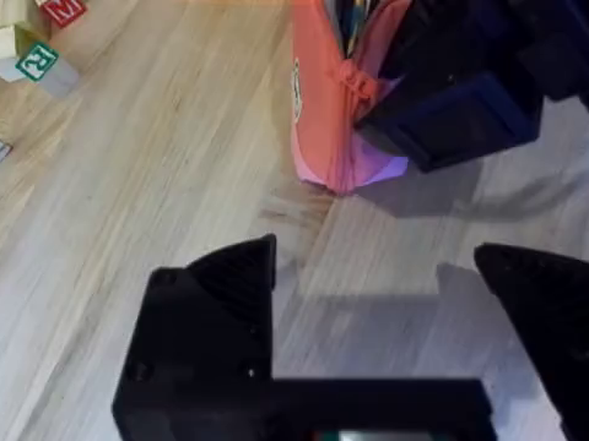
Measured from the camera, is the surface at column 534, row 259 farther than the bag at pixel column 324, row 110? Reply YES or NO. NO.
From the camera, how far is the surface at column 130, row 259 in centimetres? 33.2 cm.
Estimate depth: the surface at column 484, row 126. Answer in centimetres. 18.5 cm.
Tell me how far into the scene the surface at column 84, row 348 sits, measured from the camera. Answer in centimetres. 31.9 cm.
How do the surface at column 368, row 399 and the surface at column 319, row 332 compare, which is closer to the camera? The surface at column 368, row 399.
Quick one: depth of the surface at column 263, row 152 in centimetres? 33.9 cm.
